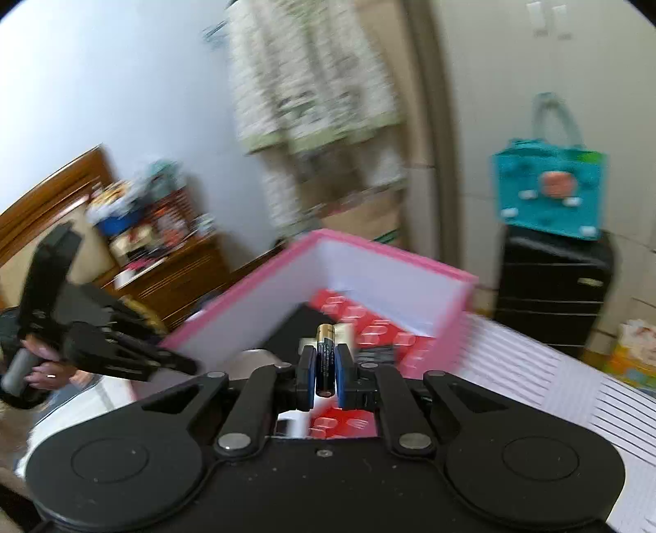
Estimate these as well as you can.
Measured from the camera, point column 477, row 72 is 0.65m away.
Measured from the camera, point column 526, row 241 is 0.66m away.
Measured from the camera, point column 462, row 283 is 0.26m away.
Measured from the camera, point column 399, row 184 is 1.24m away.
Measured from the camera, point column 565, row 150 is 0.51m away.
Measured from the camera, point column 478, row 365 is 0.30m away.
